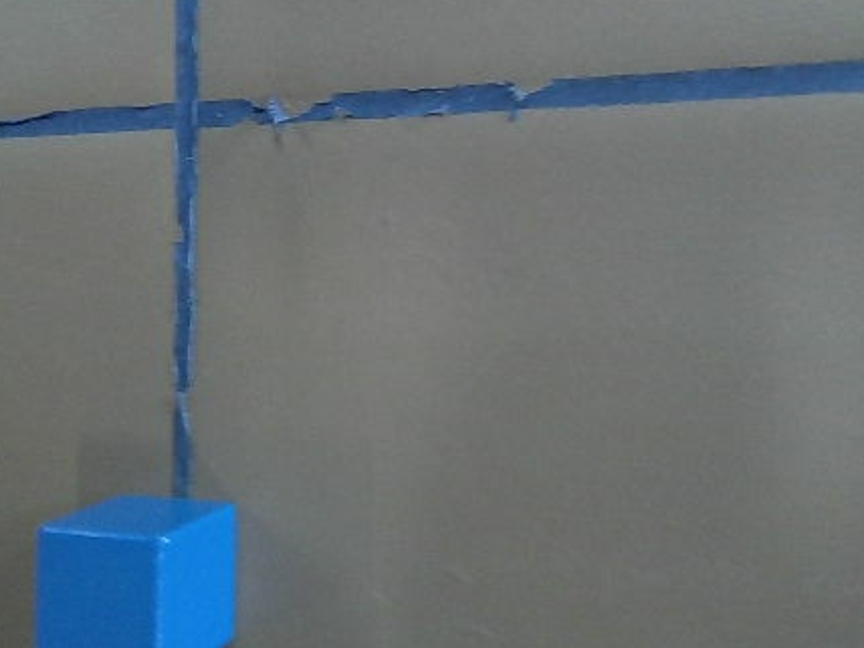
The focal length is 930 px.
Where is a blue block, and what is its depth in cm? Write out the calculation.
Location: (132, 570)
Opposite edges: (37, 593), (235, 593)
Size in the image = 235 - 37 = 198 px
True size ≈ 6.7 cm
Distance from the camera = focal length * true size / size in the image = 930 * 6.7 / 198 = 31.5 cm
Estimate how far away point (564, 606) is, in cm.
31.2
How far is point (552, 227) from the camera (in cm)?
31.5
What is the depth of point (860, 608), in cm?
28.8
